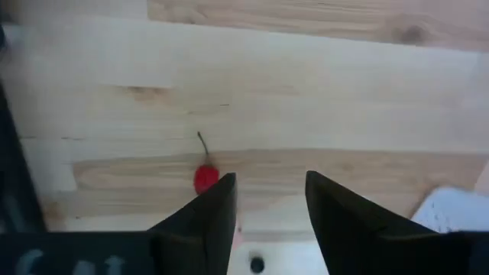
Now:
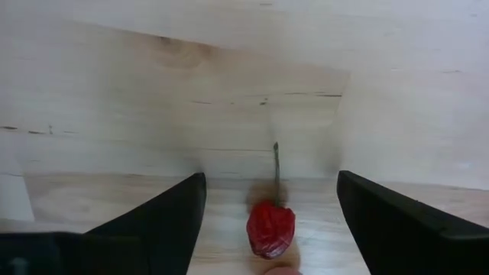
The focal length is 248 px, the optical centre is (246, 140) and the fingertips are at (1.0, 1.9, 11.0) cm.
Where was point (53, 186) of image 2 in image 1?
[86, 168]
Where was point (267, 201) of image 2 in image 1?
[202, 165]
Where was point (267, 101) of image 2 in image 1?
[192, 111]
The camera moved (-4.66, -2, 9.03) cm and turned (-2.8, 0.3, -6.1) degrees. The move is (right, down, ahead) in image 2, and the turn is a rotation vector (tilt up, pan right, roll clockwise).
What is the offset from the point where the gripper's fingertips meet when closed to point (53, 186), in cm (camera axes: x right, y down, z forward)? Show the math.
Match in image 1: (86, 168)
Lens distortion: small
Without the rotation = (86, 168) rotated by (2.8, -0.3, 6.1) degrees = (83, 139)
Shift in y = 139 - 186 = -47 px
Pixels from centre = 139 - 140 = -1 px
Depth = (focal length × move down - pixels from centre × move ahead) / shift = (248 × (-2) - (-1) × 9.03) / (-47) = (-496 - (-9.03)) / (-47) = -486.97 / (-47) = 10.4 cm
Right of the camera = (x - centre x) × depth / focal length = (53 - 246) × 10.4 / 248 = -8.1 cm
Down from the camera = (y - centre y) × depth / focal length = (186 - 140) × 10.4 / 248 = 1.9 cm
Offset = (right, down, depth) - fingertips = (-8.1, 1.9, 10.4) - (1.0, 1.9, 11.0) = (-9.1, 0.0, -0.6) cm
Between the fingers? no
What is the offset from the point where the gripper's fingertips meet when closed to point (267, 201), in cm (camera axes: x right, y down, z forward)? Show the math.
Match in image 1: (202, 165)
Lens distortion: small
Without the rotation = (202, 165) rotated by (2.8, -0.3, 6.1) degrees = (199, 148)
Shift in x = 199 - 267 = -68 px
Pixels from centre = 199 - 246 = -47 px
Depth = (focal length × move right - pixels from centre × move ahead) / shift = (248 × (-4.66) - (-47) × 9.03) / (-68) = (-1155.68 - (-424.41)) / (-68) = -731.27 / (-68) = 10.8 cm
Right of the camera = (x - centre x) × depth / focal length = (267 - 246) × 10.8 / 248 = 0.9 cm
Down from the camera = (y - centre y) × depth / focal length = (201 - 140) × 10.8 / 248 = 2.7 cm
Offset = (right, down, depth) - fingertips = (0.9, 2.7, 10.8) - (1.0, 1.9, 11.0) = (-0.1, 0.8, -0.2) cm
Between the fingers? yes
